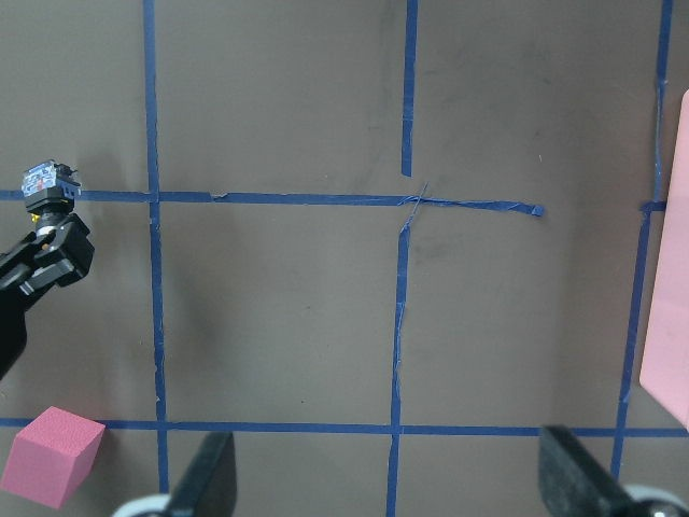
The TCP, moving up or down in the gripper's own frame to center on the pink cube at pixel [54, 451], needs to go 15.0 centimeters down.
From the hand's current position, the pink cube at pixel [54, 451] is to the left.
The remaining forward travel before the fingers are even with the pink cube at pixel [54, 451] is 28.2 centimeters.
